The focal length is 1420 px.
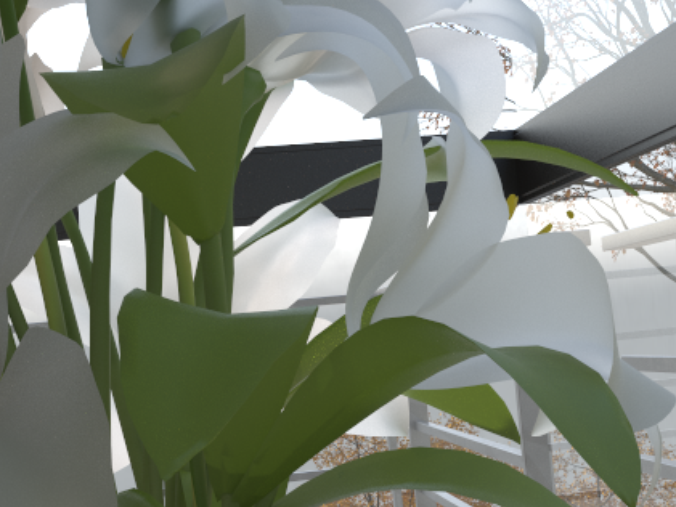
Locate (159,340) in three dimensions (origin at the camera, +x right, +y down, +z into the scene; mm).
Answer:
(-47, 23, 383)

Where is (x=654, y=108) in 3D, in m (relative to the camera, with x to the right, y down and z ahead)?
(0.28, -0.13, 1.24)

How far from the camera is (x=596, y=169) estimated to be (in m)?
0.65

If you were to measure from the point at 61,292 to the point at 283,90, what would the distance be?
0.54ft

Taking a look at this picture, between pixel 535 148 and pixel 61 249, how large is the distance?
0.26m

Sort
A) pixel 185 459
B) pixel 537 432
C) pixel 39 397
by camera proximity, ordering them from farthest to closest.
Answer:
pixel 537 432
pixel 39 397
pixel 185 459

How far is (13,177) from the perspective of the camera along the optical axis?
440 mm

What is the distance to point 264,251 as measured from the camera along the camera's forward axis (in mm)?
746

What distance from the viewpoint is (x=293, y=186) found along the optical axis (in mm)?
1742

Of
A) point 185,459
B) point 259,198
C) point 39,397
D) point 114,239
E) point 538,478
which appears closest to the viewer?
point 185,459

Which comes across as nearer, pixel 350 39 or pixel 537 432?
pixel 350 39

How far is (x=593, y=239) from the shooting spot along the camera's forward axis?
3.50 metres

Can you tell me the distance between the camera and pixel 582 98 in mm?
1460

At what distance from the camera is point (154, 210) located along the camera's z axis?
0.54 metres

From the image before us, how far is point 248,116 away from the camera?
2.15 feet

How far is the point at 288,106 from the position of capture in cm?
437

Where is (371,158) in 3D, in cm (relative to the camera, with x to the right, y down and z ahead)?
(4, -12, 175)

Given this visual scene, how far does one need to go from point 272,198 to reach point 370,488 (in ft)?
4.07

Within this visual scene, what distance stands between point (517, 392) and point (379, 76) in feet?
20.4

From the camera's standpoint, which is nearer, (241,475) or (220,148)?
(220,148)

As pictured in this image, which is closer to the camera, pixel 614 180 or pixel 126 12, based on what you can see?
pixel 126 12

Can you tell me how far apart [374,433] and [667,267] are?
2.51 m

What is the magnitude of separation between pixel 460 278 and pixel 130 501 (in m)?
0.15
